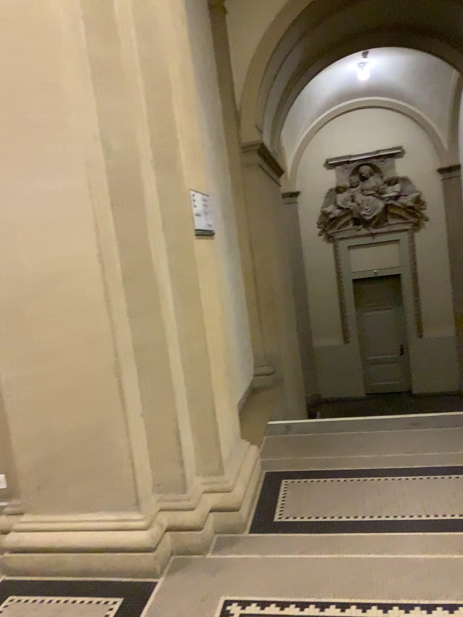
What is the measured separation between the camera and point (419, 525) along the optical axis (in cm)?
252

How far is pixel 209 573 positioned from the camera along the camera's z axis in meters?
2.36

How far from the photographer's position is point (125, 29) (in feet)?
7.95

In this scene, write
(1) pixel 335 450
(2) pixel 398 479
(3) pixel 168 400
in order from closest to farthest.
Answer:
(3) pixel 168 400
(2) pixel 398 479
(1) pixel 335 450

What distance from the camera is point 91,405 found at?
2.44 meters

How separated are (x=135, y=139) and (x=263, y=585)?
6.99 feet

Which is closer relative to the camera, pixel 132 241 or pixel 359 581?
pixel 359 581

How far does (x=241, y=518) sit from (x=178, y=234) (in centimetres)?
158

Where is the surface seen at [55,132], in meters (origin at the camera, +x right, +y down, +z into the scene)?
(-0.79, -0.77, 2.32)

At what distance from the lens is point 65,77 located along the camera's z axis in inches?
90.7

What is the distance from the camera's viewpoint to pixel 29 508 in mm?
2572

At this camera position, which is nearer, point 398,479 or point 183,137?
point 183,137

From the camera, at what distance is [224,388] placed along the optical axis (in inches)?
122

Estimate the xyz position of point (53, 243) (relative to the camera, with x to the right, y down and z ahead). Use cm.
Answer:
(-83, -27, 238)

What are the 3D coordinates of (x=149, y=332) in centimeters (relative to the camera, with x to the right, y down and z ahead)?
(-41, 15, 256)

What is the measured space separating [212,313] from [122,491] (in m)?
1.04

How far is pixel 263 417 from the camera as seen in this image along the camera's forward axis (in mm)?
4668

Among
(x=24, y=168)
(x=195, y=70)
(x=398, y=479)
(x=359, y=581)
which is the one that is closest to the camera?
(x=359, y=581)

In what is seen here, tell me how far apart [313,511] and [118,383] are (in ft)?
4.22

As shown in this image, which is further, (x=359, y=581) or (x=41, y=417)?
(x=41, y=417)

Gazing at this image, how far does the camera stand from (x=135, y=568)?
2410 millimetres

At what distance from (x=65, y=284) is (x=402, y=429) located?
2.65 m

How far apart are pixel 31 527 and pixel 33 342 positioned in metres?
0.93
